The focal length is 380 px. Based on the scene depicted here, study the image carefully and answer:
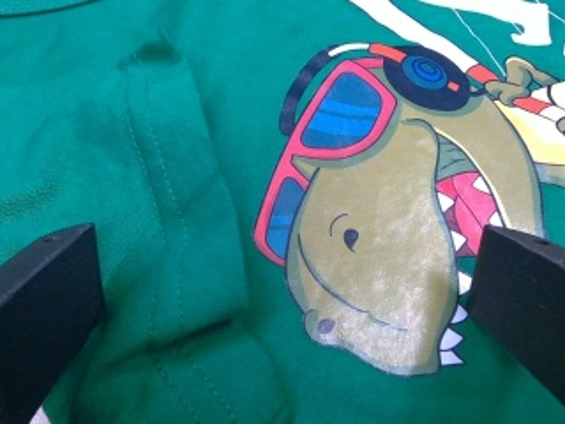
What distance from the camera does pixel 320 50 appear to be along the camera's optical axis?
0.138 m

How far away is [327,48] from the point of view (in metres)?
0.139

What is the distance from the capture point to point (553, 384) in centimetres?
7.0

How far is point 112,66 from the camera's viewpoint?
127 mm

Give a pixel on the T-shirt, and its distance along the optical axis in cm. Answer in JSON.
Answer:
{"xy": [53, 133], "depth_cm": 9.9}

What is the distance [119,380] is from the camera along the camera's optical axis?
0.075 m

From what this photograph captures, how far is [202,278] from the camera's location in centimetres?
9.4

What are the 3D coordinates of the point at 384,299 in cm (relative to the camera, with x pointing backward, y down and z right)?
(-9.9, 2.2, 2.5)

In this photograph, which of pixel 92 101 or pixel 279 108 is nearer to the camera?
pixel 92 101

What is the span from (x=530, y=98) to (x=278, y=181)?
0.091 metres

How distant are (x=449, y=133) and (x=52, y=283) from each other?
0.383ft

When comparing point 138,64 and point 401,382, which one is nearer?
point 401,382

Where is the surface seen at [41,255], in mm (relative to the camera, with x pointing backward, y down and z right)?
(-65, 8, -43)

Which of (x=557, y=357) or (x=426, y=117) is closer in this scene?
(x=557, y=357)

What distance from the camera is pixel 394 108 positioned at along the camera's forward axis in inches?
5.04

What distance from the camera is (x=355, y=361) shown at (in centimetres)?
9.2

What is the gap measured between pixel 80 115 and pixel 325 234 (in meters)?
0.075

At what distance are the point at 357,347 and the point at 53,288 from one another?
68 millimetres
